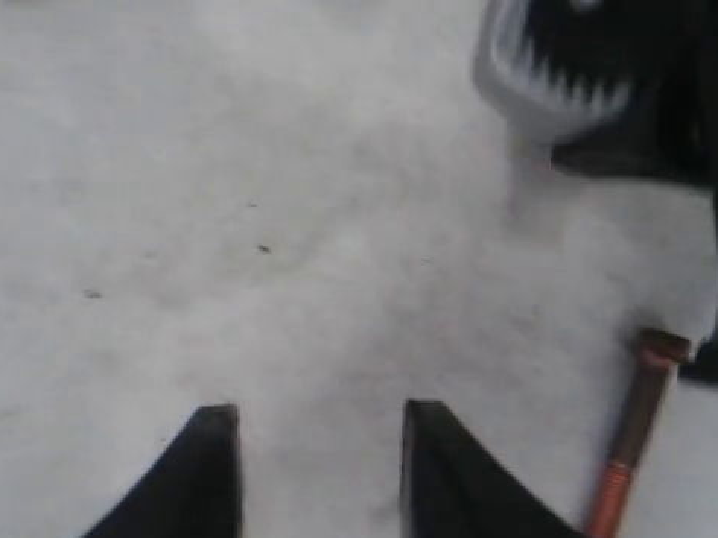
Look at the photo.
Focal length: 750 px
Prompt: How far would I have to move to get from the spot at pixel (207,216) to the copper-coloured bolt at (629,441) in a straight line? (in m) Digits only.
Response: 0.143

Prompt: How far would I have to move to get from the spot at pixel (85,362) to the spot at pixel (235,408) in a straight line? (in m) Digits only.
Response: 0.042

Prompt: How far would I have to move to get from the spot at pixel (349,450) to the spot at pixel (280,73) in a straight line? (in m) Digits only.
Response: 0.111

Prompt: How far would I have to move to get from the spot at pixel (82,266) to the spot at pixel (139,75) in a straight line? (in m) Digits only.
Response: 0.055

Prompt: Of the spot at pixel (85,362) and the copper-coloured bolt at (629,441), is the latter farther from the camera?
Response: yes

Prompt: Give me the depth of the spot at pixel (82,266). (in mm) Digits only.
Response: 200

